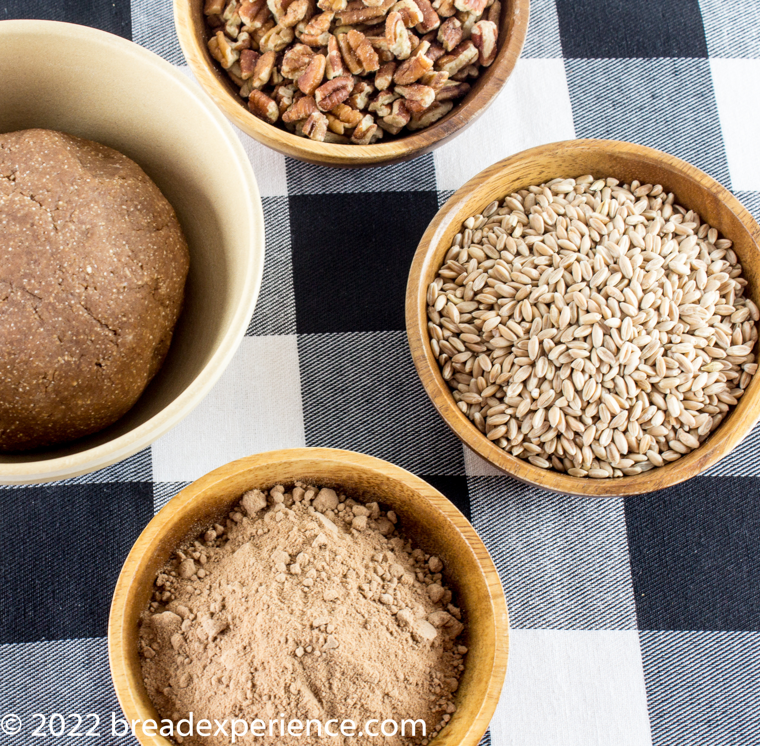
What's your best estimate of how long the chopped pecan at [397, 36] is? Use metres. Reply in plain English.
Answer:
Measured end to end, the chopped pecan at [397, 36] is approximately 0.014 m.
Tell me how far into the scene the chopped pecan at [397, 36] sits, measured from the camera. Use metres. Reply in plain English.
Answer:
Relative to the camera, the chopped pecan at [397, 36] sits at a depth of 0.311 m.
